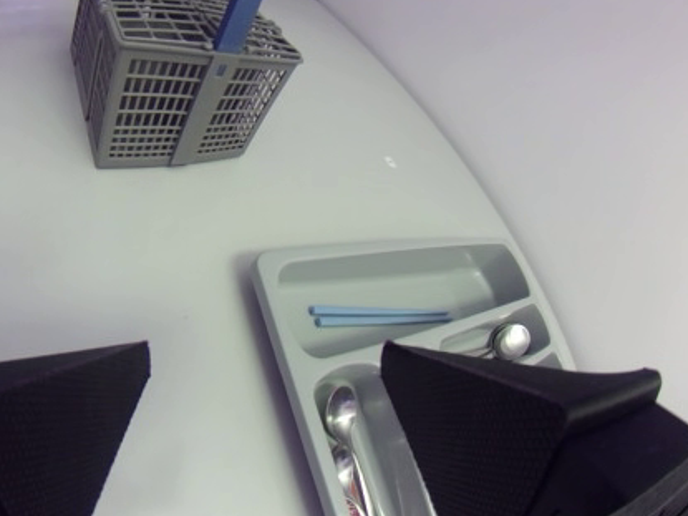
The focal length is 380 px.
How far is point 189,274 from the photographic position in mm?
249

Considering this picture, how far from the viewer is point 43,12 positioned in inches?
11.63

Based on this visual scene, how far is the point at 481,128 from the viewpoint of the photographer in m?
0.682

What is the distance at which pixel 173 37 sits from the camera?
0.195m

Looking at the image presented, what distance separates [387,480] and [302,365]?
0.374 ft

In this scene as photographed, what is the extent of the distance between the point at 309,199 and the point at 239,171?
74 mm

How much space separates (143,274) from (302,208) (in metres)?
0.171

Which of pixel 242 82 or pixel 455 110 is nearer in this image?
pixel 242 82

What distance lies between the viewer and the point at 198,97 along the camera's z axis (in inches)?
9.19

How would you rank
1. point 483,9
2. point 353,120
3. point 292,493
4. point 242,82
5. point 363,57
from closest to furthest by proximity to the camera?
1. point 292,493
2. point 242,82
3. point 353,120
4. point 483,9
5. point 363,57

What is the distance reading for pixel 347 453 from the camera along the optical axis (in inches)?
9.36

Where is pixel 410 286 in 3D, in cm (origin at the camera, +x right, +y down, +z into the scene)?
(6.9, 2.9, 38.6)

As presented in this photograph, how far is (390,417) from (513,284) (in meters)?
0.290

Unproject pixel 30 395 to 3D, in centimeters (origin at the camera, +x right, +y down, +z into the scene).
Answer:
(-4.6, 2.2, 4.0)

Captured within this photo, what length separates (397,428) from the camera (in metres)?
0.243

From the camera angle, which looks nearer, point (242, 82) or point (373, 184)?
point (242, 82)

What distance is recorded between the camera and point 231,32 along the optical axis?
202mm
